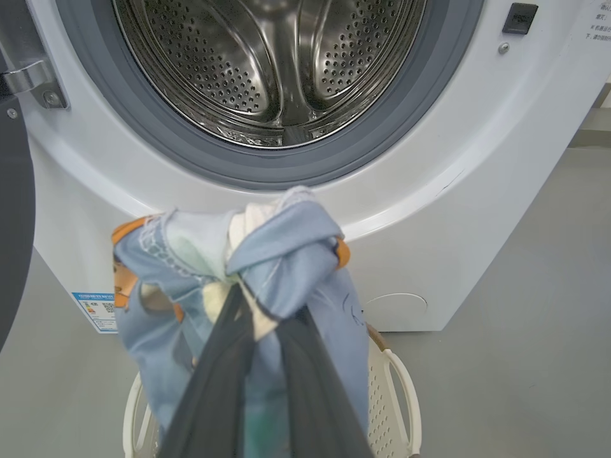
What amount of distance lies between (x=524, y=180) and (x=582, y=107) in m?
0.08

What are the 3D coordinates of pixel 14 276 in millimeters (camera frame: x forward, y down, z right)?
(223, 39, -232)

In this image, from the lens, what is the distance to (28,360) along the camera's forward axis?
1.464 ft

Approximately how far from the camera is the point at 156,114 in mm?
276

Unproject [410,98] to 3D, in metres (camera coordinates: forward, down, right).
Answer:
(0.284, -0.117, 0.095)

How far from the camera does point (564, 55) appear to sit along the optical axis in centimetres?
25.2

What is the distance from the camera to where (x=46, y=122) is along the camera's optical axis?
254 mm

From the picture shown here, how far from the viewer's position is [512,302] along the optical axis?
60.9cm

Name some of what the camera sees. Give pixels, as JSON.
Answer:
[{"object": "clothes", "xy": [274, 247]}]

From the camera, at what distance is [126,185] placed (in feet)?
1.02

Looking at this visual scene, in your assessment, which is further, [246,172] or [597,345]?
[597,345]

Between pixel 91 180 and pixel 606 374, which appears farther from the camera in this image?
pixel 606 374

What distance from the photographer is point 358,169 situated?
331 mm

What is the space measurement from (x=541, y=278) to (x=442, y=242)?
0.42 metres

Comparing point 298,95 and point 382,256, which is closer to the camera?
point 382,256

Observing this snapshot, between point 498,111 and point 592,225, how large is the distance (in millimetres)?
744

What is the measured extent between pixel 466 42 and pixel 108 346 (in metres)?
0.61

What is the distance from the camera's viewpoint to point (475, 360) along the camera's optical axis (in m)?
0.52
